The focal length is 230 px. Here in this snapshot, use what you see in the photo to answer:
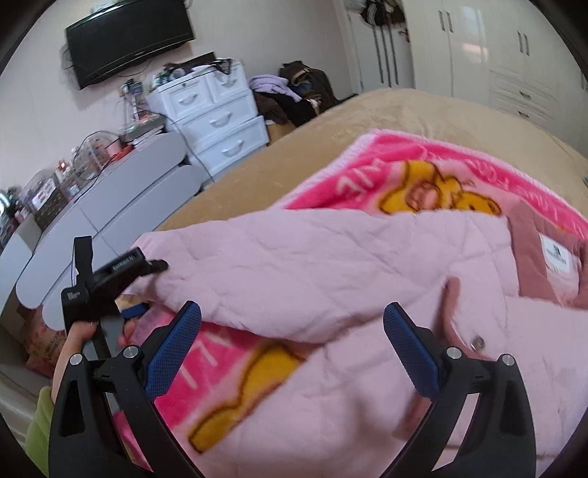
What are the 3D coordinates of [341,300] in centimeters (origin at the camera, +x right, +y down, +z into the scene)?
(4.3, 5.6, 19.6)

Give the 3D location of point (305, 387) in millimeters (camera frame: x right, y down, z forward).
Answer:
(10, 127, 163)

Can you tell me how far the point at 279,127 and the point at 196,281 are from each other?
1.34 m

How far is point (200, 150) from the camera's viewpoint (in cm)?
108.1

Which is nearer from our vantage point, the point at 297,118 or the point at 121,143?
the point at 121,143

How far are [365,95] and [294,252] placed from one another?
1.07 m

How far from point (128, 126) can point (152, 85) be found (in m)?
0.35

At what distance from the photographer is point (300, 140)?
0.61m

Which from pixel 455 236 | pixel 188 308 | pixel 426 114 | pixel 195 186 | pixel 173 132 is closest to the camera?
pixel 188 308

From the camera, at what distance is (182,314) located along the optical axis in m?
0.09

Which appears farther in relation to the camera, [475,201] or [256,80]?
[256,80]

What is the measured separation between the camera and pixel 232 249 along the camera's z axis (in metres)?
0.28

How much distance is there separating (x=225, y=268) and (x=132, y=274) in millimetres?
118

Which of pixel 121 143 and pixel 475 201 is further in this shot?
pixel 121 143

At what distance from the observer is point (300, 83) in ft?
5.20

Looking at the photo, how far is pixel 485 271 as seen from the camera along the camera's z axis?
189 millimetres

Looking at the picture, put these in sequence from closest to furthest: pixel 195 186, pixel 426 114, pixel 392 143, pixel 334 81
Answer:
pixel 392 143
pixel 426 114
pixel 195 186
pixel 334 81

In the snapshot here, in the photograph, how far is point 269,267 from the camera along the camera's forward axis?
0.784ft

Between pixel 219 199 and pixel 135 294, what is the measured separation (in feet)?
0.88

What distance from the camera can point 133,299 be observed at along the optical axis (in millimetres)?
313

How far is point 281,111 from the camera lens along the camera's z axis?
1257 mm

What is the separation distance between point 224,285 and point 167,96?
111.4 cm

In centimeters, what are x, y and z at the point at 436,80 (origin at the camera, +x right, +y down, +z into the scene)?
(137.8, -153.6, 145.2)
